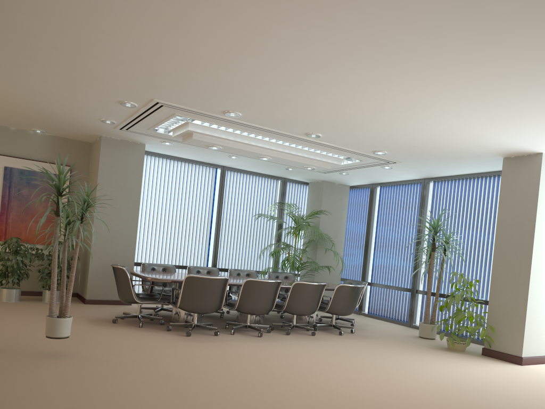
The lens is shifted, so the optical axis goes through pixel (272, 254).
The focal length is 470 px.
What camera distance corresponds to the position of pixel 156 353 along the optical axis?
531 cm

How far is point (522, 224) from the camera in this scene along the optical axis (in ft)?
22.4

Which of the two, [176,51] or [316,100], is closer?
[176,51]

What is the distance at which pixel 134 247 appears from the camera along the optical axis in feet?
28.9

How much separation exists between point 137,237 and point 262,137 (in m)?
3.66

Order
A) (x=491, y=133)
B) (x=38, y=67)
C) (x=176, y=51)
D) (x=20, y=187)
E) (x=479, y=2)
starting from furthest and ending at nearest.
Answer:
(x=20, y=187), (x=491, y=133), (x=38, y=67), (x=176, y=51), (x=479, y=2)

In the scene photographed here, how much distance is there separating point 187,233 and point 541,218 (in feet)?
21.8

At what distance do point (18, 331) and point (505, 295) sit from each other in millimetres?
6693

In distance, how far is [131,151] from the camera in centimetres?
869

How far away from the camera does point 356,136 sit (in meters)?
6.75

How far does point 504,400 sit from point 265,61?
4.10 metres

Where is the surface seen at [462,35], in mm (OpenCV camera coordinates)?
(1439, -1655, 3549)

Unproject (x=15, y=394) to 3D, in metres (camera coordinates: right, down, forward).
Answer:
(-1.97, 1.07, 3.59)

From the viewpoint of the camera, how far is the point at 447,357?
6778mm

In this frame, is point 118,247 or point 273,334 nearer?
point 273,334

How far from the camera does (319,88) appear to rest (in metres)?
4.96

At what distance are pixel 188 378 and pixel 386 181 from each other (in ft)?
24.1

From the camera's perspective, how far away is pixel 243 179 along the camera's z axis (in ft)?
35.3

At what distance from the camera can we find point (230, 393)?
4124mm

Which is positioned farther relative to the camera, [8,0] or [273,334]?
[273,334]

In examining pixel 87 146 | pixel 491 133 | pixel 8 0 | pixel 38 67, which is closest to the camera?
pixel 8 0

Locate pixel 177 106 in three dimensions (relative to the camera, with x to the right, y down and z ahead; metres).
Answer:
(-1.23, -1.92, 6.09)

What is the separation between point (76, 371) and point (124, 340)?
1.51 metres
